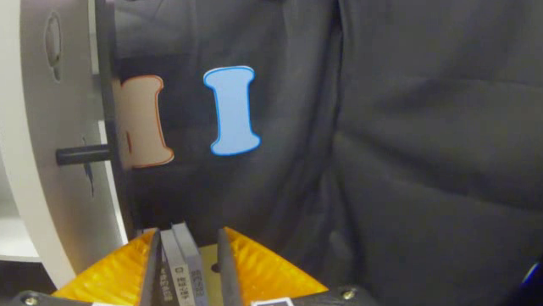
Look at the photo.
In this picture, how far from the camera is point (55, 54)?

Roughly 77 millimeters.

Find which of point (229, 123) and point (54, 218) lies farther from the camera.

Point (229, 123) lies farther out.

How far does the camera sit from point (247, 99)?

That's 493 millimeters.

